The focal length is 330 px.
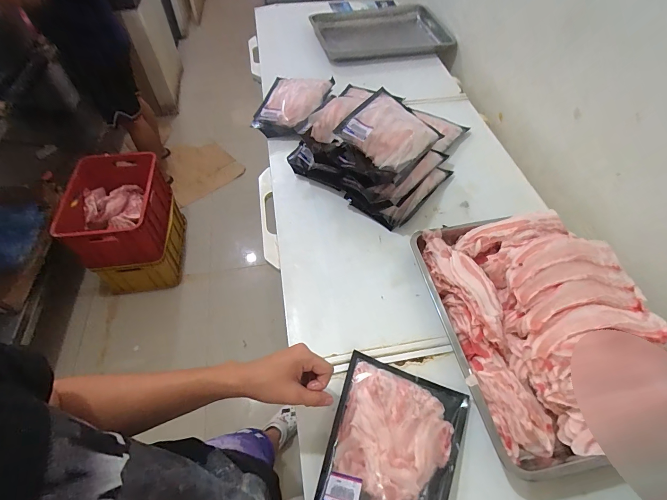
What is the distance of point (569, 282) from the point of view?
1.811ft

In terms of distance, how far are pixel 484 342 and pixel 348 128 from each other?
48.1 centimetres

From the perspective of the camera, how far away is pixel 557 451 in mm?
483

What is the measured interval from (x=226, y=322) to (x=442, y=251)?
60.22 inches

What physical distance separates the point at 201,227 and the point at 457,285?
1791mm

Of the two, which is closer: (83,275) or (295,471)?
(295,471)

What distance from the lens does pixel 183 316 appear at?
181.3 centimetres

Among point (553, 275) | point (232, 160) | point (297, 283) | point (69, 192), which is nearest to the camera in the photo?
point (553, 275)

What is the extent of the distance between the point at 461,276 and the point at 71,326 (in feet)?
6.262

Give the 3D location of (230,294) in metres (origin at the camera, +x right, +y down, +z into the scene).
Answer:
(-0.589, 0.257, 1.857)

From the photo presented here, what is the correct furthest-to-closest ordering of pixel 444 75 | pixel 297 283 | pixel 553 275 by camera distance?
pixel 444 75, pixel 297 283, pixel 553 275

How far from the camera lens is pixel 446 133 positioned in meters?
0.893

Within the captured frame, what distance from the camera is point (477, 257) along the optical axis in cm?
68.5

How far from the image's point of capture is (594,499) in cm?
46.1

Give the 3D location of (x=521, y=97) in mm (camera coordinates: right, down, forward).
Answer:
(568, -462, 986)

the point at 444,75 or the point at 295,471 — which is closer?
the point at 444,75

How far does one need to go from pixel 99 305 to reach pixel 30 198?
58.5 centimetres

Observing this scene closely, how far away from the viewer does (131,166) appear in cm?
166.4

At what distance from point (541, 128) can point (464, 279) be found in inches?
24.94

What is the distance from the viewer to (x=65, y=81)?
1.789 metres

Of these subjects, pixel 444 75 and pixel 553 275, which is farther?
pixel 444 75

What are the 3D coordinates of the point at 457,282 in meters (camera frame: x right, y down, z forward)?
(0.227, 0.059, 0.593)

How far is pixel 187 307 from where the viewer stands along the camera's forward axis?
1.810 m
